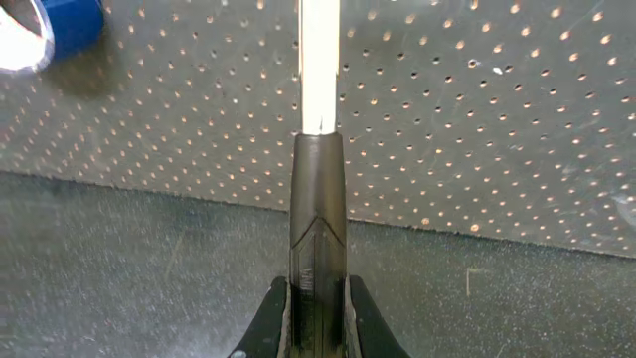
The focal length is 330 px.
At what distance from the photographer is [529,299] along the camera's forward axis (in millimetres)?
322

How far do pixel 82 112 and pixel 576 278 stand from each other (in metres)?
0.52

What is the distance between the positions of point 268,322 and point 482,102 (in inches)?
10.01

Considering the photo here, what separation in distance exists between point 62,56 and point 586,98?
1.307 feet

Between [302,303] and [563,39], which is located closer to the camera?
[302,303]

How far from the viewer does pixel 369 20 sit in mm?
230

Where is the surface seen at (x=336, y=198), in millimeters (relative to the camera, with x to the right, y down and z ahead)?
(5, 4, 84)

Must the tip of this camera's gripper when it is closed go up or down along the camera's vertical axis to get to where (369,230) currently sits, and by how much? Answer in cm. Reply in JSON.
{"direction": "down", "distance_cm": 2.3}

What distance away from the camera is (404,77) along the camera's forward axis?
0.832 feet

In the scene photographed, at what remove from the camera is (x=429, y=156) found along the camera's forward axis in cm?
29.8

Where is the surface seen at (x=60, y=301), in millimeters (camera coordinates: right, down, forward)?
(-250, 117, 315)

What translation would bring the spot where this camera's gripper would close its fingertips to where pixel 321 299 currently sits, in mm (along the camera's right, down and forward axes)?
(1, 0, -14)

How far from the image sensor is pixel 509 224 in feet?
1.11

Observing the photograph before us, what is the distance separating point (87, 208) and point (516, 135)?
1.464ft

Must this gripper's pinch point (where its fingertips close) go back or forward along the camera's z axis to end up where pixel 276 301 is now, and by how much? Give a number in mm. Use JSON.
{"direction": "back", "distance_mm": 19}

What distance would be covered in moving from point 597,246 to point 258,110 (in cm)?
37.6

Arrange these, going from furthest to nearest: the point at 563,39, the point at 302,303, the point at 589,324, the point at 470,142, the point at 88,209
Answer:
the point at 88,209 → the point at 589,324 → the point at 470,142 → the point at 563,39 → the point at 302,303

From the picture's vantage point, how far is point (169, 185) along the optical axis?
36.7 cm

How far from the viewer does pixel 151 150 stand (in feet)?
1.10

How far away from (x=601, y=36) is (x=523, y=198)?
15.0 cm

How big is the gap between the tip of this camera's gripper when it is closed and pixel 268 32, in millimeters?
206

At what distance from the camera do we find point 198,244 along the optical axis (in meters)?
0.35

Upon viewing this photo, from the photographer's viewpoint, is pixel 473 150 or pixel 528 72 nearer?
pixel 528 72

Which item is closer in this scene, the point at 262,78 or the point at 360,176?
the point at 262,78

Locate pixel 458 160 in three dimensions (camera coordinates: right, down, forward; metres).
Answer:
(0.131, -0.020, 0.298)

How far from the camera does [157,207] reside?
1.220 feet

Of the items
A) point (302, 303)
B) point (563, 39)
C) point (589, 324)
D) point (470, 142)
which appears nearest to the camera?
point (302, 303)
